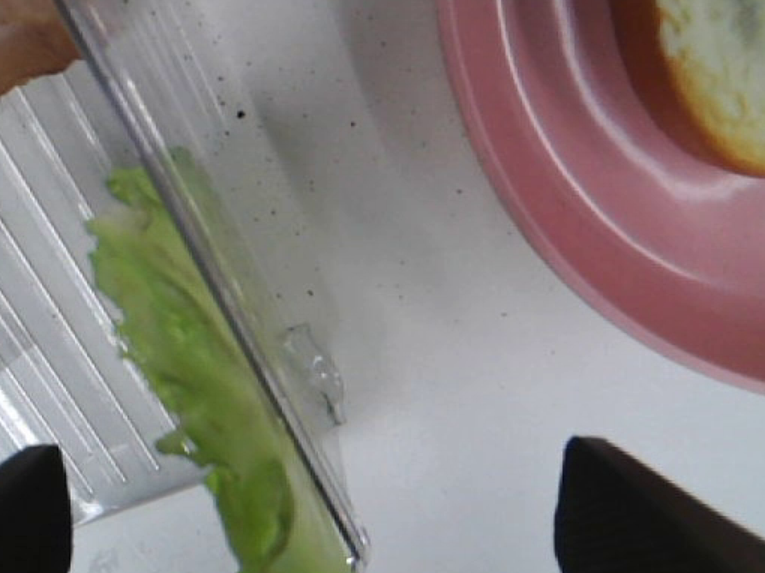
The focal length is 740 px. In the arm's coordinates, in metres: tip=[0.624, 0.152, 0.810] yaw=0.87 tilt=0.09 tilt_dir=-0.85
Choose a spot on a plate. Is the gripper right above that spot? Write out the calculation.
Plate: at (677, 245)
Spot straight below the gripper: (311, 493)
Gap right in the picture ≈ 0.084 m
Gap up in the picture ≈ 0.018 m
Picture right, in the arm's axes = (cos(yaw), sin(yaw)) = (cos(0.87), sin(0.87)) = (0.645, 0.764)
Picture up, in the arm's axes = (-sin(yaw), cos(yaw)) = (-0.764, 0.645)
Move = gap right × picture right + gap up × picture up = 0.084 × (0.645, 0.764) + 0.018 × (-0.764, 0.645) = (0.040, 0.076) m
Goal = tip + move = (0.624, 0.152) + (0.040, 0.076) = (0.664, 0.228) m
Distance to move = √(0.040² + 0.076²) = 0.086 m
Lined up (within 0.02 m)? 0.086 ≥ 0.02, so no
